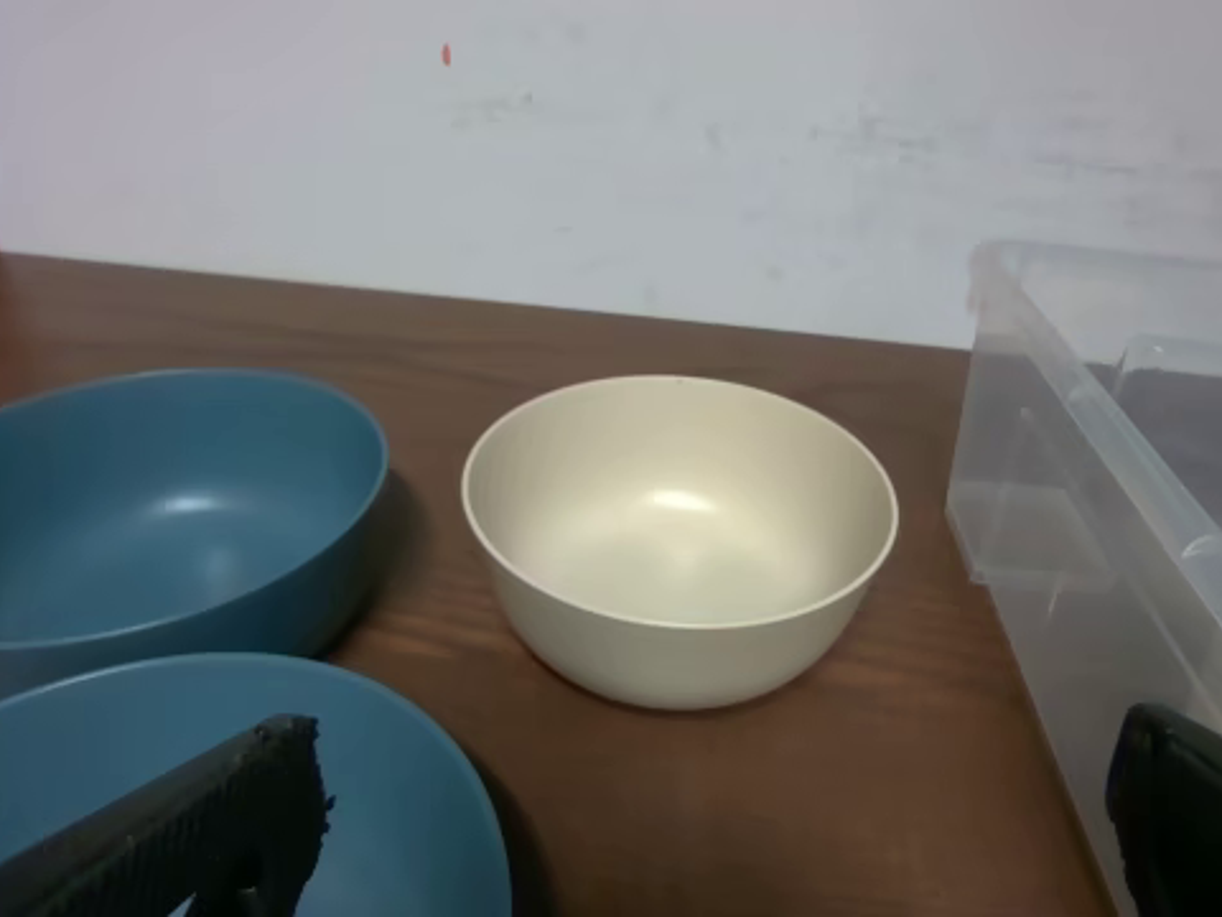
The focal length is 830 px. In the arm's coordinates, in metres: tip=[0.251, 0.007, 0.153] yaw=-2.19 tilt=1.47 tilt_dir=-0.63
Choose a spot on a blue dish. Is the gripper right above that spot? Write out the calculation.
Blue dish: at (126, 520)
Going straight down, the gripper lands: below the image
Error right in the image ~ -0.235 m
Error up in the image ~ 0.227 m
Image right, in the arm's axes = (cos(yaw), sin(yaw)) = (cos(-2.19), sin(-2.19)) = (-0.580, -0.814)
Image up, in the arm's axes = (-sin(yaw), cos(yaw)) = (0.814, -0.580)
Move = error right * image right + error up * image up = -0.235 * (-0.580, -0.814) + 0.227 * (0.814, -0.580) = (0.321, 0.060) m
Target = tip + move = (0.251, 0.007) + (0.321, 0.060) = (0.572, 0.067) m
Length of the move = sqrt(0.321**2 + 0.060**2) = 0.327 m
Lined up (within 0.02 m)? 0.327 >= 0.02, so no
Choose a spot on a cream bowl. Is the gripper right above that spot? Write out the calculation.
Cream bowl: at (681, 508)
Going straight down, the gripper lands: below the image
Error right in the image ~ 0.006 m
Error up in the image ~ 0.265 m
Image right, in the arm's axes = (cos(yaw), sin(yaw)) = (cos(-2.19), sin(-2.19)) = (-0.580, -0.814)
Image up, in the arm's axes = (-sin(yaw), cos(yaw)) = (0.814, -0.580)
Move = error right * image right + error up * image up = 0.006 * (-0.580, -0.814) + 0.265 * (0.814, -0.580) = (0.212, -0.159) m
Target = tip + move = (0.251, 0.007) + (0.212, -0.159) = (0.463, -0.152) m
Length of the move = sqrt(0.212**2 + (-0.159)**2) = 0.265 m
Lined up (within 0.02 m)? 0.265 >= 0.02, so no
